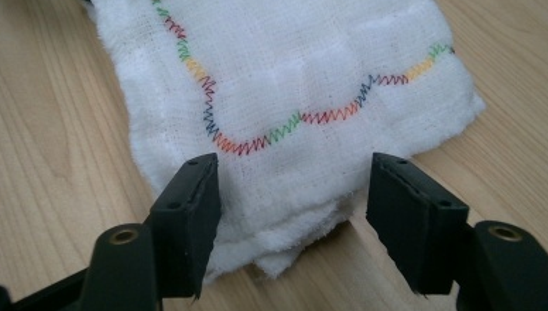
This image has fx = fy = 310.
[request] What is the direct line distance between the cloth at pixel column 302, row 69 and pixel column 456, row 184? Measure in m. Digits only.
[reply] 0.080
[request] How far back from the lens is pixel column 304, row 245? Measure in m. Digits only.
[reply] 0.109
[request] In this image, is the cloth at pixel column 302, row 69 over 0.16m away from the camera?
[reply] No.
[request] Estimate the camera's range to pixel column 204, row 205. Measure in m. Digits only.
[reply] 0.073
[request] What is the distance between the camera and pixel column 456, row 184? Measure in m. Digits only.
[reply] 0.128
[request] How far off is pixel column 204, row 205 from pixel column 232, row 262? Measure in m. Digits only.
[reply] 0.039
